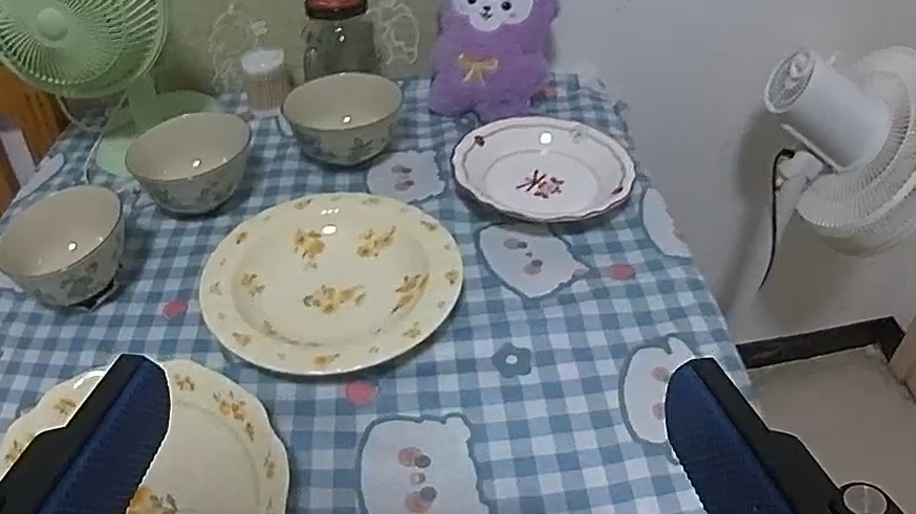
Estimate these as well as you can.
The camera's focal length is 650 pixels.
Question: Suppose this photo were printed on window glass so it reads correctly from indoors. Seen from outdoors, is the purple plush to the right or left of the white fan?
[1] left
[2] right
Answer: 2

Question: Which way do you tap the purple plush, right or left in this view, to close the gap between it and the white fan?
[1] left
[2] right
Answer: 2

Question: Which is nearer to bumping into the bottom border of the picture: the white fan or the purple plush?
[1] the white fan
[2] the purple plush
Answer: 1

